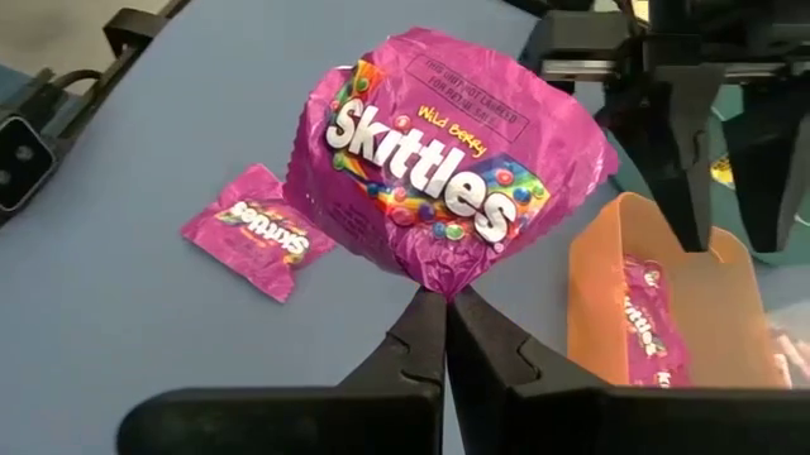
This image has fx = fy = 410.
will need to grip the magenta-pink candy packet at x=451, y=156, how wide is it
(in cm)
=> 7.2
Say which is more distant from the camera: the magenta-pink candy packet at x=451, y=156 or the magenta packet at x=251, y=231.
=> magenta packet
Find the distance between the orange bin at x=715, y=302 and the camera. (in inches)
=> 13.1
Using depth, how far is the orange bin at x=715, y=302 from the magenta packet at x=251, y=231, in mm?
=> 363
